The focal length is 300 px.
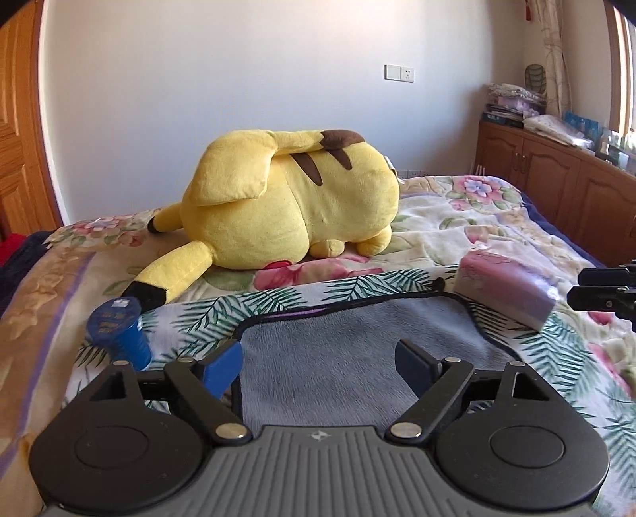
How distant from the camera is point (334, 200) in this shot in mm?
477

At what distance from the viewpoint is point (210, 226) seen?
417mm

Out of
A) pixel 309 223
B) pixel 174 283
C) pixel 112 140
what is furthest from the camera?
pixel 112 140

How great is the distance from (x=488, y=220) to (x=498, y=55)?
1499mm

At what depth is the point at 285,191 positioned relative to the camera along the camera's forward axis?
453mm

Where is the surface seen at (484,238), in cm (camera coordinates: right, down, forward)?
(36.7, -8.4, 59.0)

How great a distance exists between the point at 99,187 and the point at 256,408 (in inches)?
63.22

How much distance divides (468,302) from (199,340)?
0.361 m

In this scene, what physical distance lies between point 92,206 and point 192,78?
880 mm

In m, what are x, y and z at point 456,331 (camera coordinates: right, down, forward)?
(0.157, 0.065, 0.315)

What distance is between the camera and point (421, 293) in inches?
15.48

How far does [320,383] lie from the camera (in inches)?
10.51

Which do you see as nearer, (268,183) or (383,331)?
(383,331)

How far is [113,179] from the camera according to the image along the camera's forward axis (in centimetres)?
121.2

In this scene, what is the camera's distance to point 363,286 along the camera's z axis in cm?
41.5

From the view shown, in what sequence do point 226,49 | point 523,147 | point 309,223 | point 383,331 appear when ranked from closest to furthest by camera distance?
point 383,331 < point 309,223 < point 226,49 < point 523,147

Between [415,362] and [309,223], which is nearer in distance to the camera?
[415,362]

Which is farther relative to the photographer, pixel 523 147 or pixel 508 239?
pixel 523 147

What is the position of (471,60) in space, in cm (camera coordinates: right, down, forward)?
(87.9, -126.3, 122.3)

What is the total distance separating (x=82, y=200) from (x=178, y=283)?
1.461m

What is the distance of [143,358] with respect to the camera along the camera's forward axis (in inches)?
10.88

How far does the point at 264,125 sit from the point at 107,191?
915 millimetres

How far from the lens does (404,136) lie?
1451 millimetres
